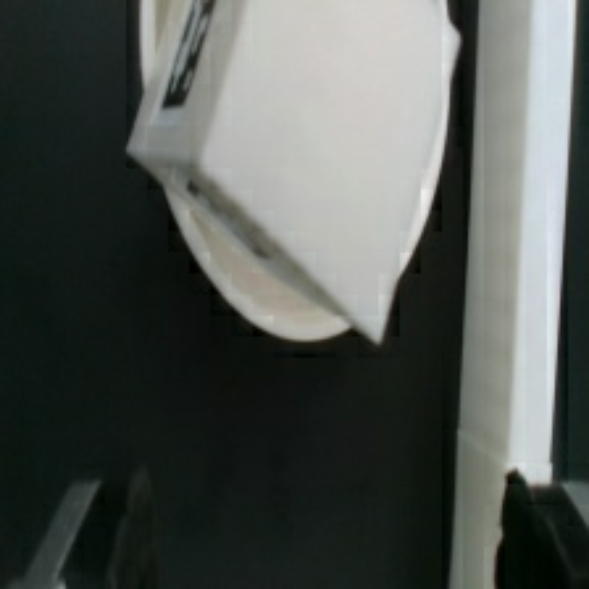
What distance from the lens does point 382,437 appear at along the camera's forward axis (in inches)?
6.99

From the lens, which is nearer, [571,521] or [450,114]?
[571,521]

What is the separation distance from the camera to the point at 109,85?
5.61 inches

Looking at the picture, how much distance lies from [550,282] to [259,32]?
13.9 cm

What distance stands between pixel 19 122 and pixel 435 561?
18.9cm

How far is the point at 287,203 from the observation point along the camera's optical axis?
0.07m

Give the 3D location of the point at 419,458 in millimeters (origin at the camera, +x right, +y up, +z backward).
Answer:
(53, -42, -183)

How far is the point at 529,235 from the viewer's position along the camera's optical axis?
0.16 m

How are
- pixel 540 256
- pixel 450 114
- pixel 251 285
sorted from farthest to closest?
1. pixel 450 114
2. pixel 540 256
3. pixel 251 285

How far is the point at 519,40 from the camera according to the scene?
159 millimetres

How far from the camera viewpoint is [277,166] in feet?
0.23

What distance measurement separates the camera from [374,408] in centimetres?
17.6

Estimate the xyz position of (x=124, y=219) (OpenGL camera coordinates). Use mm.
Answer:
(-61, 14, -146)

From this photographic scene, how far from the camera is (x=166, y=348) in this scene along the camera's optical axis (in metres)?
0.15

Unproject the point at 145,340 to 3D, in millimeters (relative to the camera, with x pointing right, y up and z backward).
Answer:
(-55, -10, -150)

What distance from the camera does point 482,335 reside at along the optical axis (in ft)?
0.57

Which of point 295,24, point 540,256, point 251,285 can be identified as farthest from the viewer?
point 540,256

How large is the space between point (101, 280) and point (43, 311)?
0.02 metres

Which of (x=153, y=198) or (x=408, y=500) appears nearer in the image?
(x=153, y=198)

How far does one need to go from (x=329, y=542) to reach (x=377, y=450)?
0.03 m

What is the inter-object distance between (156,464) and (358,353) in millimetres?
83

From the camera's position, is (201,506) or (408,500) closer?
(201,506)
